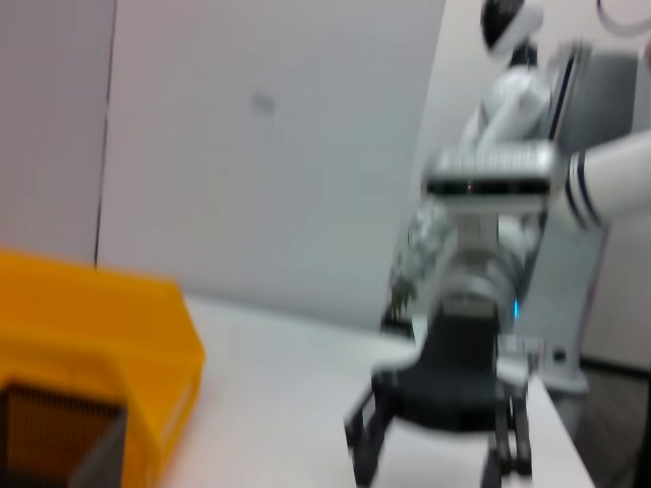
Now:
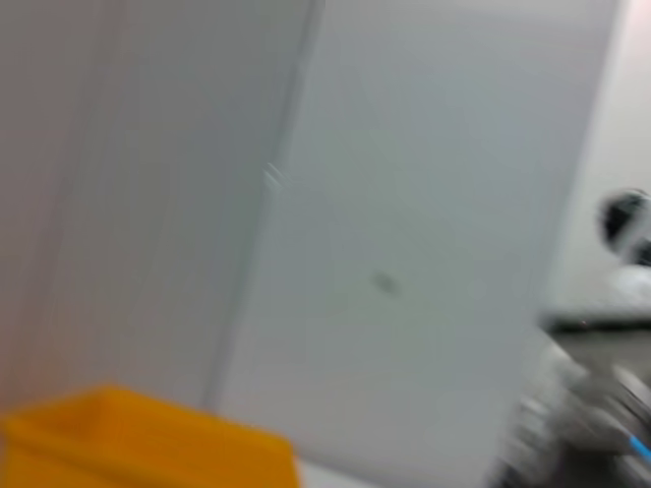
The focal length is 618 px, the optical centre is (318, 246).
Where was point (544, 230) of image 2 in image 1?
[404, 28]
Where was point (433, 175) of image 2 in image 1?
out of view
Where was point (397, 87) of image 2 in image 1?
out of view
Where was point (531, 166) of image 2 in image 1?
out of view
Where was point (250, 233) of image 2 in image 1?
[83, 43]
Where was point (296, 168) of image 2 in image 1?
out of view
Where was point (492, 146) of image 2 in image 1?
out of view
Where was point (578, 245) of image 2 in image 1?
[446, 49]
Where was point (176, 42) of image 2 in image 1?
out of view
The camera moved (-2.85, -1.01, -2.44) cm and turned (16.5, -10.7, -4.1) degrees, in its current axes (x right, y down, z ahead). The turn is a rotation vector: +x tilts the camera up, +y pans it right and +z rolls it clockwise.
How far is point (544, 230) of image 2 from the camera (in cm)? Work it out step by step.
Match in image 1: (404, 28)
Lens distortion: small
Without the rotation = (404, 28) rotated by (-16.5, 10.7, 4.1) degrees = (528, 220)
Disparity in x = 528 − 544 = -16 px
Pixels from centre = 528 − 318 = 210 px
Depth = (focal length × move right − pixels from centre × move ahead) / disparity = (618 × (-2.85) − 210 × (-2.44)) / (-16) = (-1761.3 − (-512.4)) / (-16) = -1248.9 / (-16) = 78.1 cm
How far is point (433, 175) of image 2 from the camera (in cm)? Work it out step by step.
Match in image 1: out of view, so can't triangulate
Estimated depth ≈ 82.6 cm
